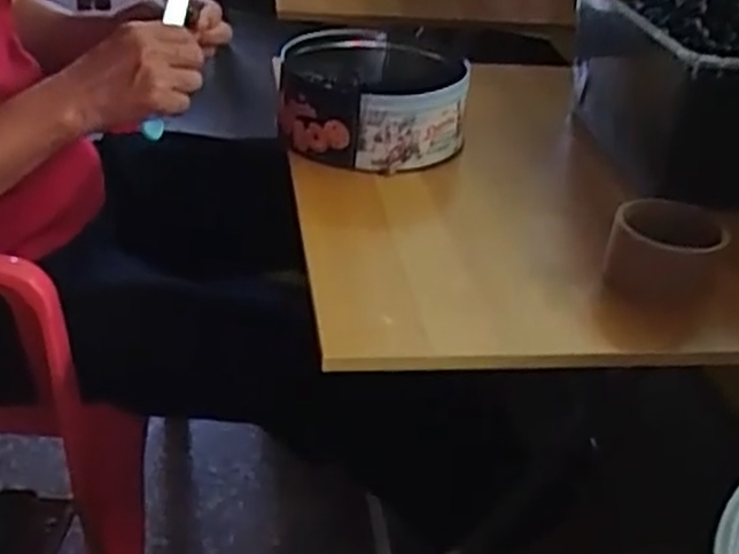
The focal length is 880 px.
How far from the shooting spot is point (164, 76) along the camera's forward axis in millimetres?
799

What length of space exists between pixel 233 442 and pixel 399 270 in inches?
28.63

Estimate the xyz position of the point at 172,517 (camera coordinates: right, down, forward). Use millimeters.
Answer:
(-280, 343, 1233)

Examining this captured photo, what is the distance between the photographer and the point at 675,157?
838 millimetres

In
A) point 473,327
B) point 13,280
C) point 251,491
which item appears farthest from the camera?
point 251,491

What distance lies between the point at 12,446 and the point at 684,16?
1076mm

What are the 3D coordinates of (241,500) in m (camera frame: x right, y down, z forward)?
(-0.182, 0.317, 1.232)

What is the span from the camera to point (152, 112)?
30.35 inches

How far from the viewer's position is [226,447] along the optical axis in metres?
1.34

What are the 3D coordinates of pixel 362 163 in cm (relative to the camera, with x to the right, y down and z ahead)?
(-0.8, -11.0, 85.1)

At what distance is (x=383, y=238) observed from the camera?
0.76m

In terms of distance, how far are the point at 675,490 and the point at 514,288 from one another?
34.8cm

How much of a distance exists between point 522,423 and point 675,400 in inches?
5.73

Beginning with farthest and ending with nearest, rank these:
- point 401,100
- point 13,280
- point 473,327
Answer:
1. point 401,100
2. point 13,280
3. point 473,327

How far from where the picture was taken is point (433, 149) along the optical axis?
0.87 meters

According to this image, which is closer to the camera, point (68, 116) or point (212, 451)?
point (68, 116)

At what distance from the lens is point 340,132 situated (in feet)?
2.75

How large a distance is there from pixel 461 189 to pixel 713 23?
0.884 ft

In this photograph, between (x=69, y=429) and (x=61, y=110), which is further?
(x=69, y=429)

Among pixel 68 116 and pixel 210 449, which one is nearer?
pixel 68 116

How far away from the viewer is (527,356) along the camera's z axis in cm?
60.7

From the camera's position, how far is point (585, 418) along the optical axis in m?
0.88

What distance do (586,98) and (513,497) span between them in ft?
1.55
